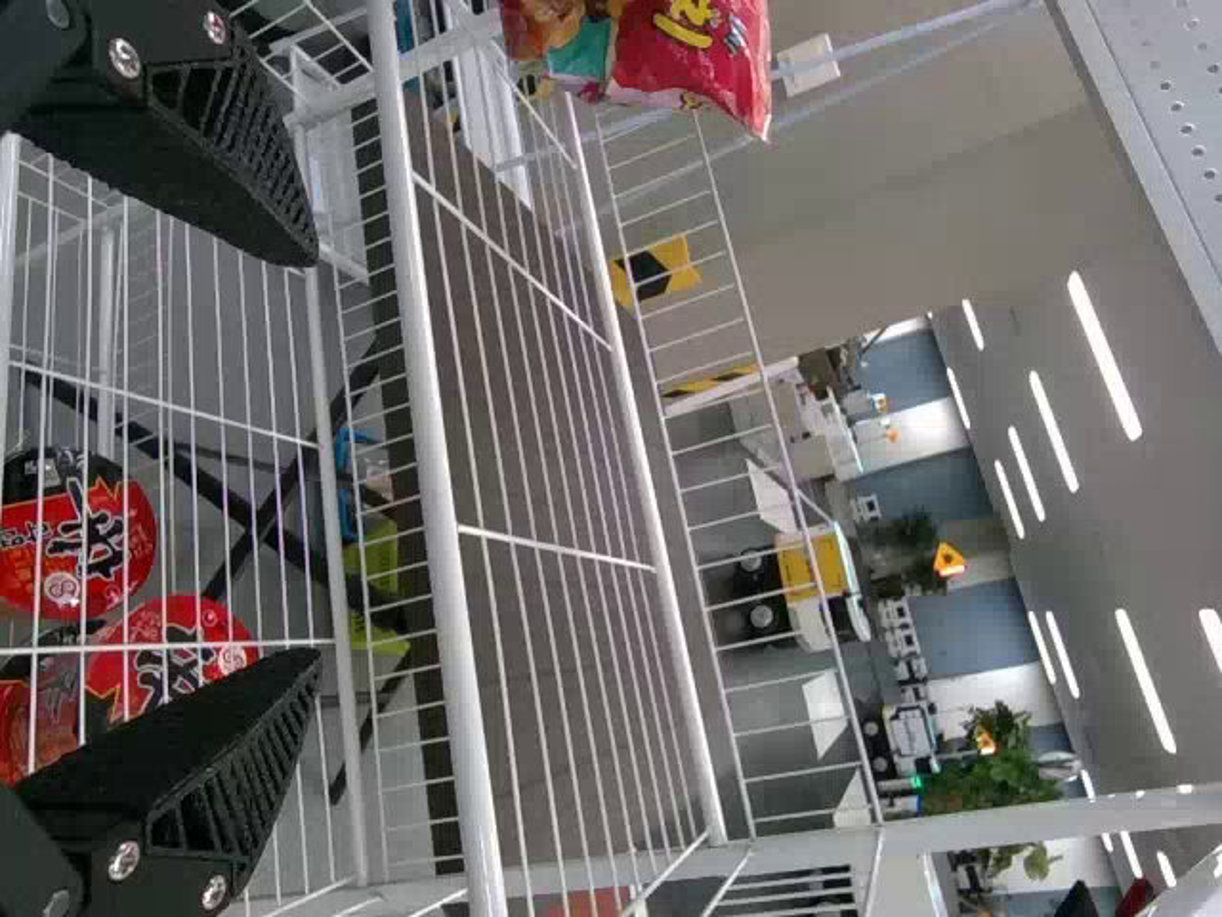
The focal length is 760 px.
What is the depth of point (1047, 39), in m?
1.469
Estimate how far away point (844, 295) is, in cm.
200.2
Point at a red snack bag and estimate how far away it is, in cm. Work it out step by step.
Position in the image: (684, 52)
Opposite edges: (611, 69), (770, 69)
Span in pixels = 770 - 611 = 159 px
Actual span ≈ 11.1 cm
Distance from the camera = focal length × actual span / span in pixels = 760 × 11.1 / 159 = 53.1 cm
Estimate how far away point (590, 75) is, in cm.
52.7
